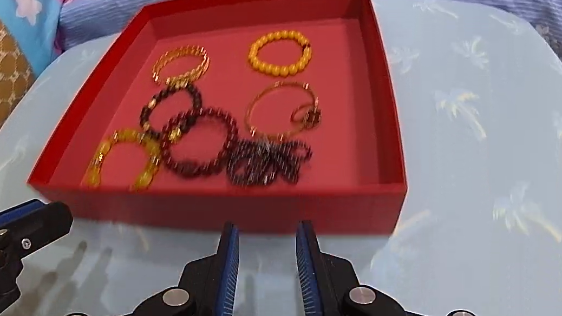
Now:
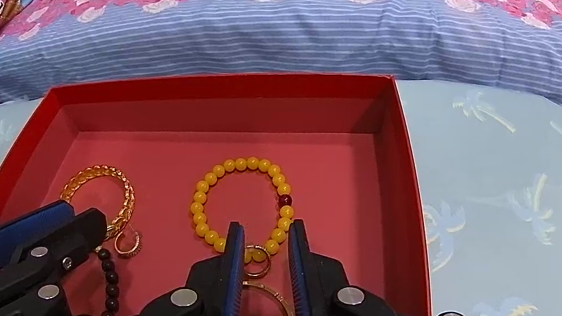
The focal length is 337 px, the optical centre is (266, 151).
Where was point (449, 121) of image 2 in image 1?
[409, 12]
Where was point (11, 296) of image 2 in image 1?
on the gripper
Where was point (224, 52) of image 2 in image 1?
out of view
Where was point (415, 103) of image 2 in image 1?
[386, 5]
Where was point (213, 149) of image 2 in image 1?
[258, 32]
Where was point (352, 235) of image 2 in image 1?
[347, 60]
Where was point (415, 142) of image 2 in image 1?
[386, 21]
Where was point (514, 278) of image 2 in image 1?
[459, 81]
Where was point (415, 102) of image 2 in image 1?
[386, 5]
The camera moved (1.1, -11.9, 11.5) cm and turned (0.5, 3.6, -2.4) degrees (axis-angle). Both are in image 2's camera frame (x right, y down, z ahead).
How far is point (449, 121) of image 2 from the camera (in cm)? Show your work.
Match in image 1: (409, 12)
Lens distortion: too large to triangulate
Depth by eye ~ 21.2 cm
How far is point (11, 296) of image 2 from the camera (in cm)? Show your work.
Match in image 1: it moves with the camera, so can't triangulate
Depth by eye ~ 7.2 cm
